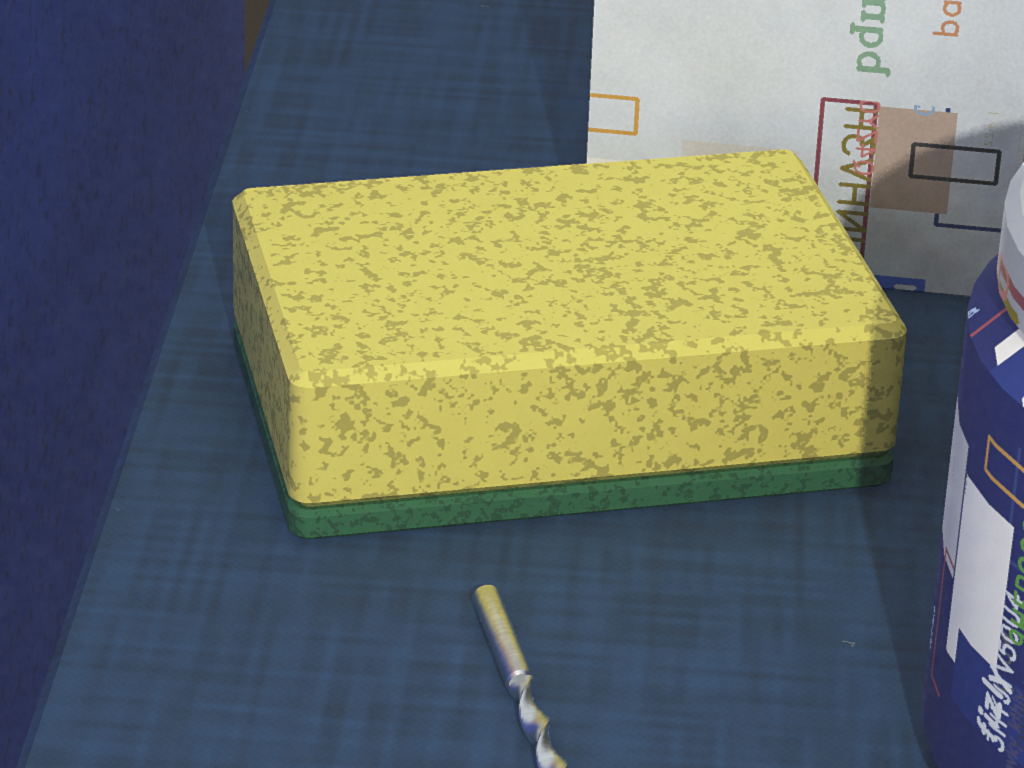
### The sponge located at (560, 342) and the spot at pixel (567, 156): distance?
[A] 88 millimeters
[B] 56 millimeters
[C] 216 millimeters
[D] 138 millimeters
[D]

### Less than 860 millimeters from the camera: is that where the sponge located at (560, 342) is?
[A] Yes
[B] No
[A]

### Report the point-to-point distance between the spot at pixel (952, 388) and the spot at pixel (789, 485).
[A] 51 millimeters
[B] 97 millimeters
[A]

